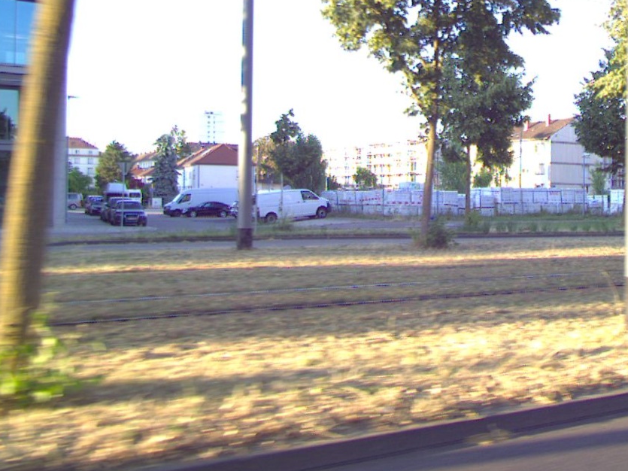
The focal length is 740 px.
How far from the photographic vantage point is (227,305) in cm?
887

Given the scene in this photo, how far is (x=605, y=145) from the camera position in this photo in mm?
37406

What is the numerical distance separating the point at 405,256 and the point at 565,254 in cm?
355

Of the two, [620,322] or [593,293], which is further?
[593,293]

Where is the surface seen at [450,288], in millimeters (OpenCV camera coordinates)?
(1912, 714, 10265)

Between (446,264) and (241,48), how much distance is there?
664 centimetres

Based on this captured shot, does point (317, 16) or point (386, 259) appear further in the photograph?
point (317, 16)

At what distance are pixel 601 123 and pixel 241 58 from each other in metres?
26.1

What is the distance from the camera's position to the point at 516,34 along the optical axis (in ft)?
60.1

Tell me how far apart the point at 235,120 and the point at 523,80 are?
19.3 meters

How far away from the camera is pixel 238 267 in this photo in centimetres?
1303

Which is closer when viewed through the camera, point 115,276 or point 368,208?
point 115,276

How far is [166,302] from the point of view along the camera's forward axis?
909 cm

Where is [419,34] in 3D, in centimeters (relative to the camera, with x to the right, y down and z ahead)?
(252, -460, 1717)

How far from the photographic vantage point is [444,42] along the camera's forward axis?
18.4 m

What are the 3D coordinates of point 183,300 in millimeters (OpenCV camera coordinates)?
(-1510, 726, 9092)

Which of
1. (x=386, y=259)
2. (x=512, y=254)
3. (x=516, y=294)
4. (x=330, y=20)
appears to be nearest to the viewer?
(x=516, y=294)

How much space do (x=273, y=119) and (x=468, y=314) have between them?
2285cm

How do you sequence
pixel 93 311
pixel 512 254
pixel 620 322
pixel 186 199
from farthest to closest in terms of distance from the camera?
1. pixel 186 199
2. pixel 512 254
3. pixel 93 311
4. pixel 620 322

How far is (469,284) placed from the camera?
10632 mm

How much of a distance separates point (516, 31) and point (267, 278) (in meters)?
10.8

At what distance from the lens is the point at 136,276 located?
11.7 meters

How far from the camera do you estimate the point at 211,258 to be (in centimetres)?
1493
